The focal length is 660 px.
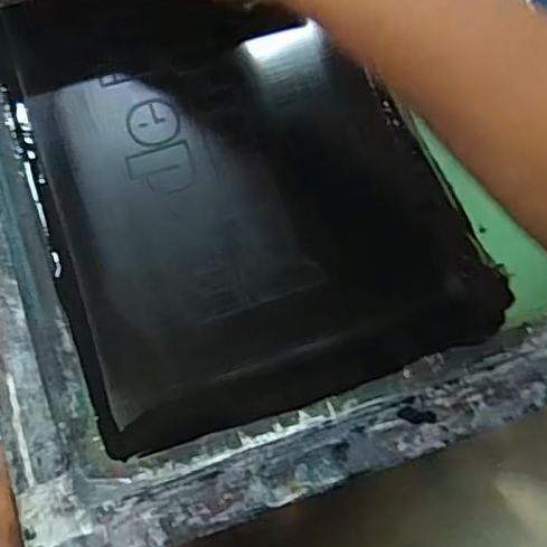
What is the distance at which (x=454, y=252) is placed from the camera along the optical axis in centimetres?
44.7

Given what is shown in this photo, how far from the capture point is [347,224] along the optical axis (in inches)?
17.23

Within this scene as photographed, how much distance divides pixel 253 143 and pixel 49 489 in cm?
24.6

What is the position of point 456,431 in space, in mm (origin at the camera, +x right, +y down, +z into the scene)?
(99, 86, 389)

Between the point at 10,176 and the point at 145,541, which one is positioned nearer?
the point at 145,541

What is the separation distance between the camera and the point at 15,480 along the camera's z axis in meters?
0.347

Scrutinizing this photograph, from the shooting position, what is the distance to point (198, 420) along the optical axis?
1.311ft

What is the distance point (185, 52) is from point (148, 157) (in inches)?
3.19

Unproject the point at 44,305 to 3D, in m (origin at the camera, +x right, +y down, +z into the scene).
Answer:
(-0.142, 0.020, 0.397)

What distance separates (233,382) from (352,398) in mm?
73

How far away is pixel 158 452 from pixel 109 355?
64 mm

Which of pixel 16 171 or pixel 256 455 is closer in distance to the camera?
pixel 256 455

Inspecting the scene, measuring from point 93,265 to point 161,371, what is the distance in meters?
0.080

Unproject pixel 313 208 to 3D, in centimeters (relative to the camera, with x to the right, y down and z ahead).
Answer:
(2.5, -4.3, 43.6)

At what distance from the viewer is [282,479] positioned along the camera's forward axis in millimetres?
369

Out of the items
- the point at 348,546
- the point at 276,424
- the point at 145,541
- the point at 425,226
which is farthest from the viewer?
the point at 348,546

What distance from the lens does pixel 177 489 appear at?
1.176 ft

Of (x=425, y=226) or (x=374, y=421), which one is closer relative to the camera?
(x=374, y=421)

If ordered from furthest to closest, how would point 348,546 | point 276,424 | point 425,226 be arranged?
point 348,546
point 425,226
point 276,424

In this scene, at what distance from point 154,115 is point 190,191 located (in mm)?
60

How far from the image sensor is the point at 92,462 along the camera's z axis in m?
0.381

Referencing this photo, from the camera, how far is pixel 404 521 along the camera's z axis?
66.4 centimetres

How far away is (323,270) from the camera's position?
1.409ft
